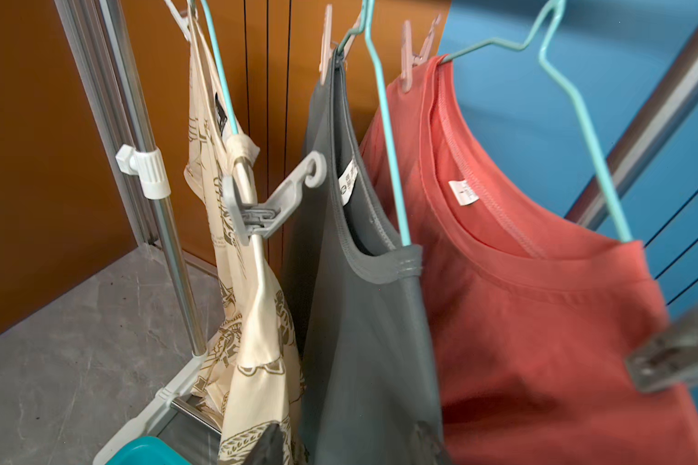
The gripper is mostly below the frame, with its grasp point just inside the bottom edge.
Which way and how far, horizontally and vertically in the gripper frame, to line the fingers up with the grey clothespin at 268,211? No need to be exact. 4 centimetres to the left, 4 centimetres up
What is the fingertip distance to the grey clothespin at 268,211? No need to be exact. 10 centimetres
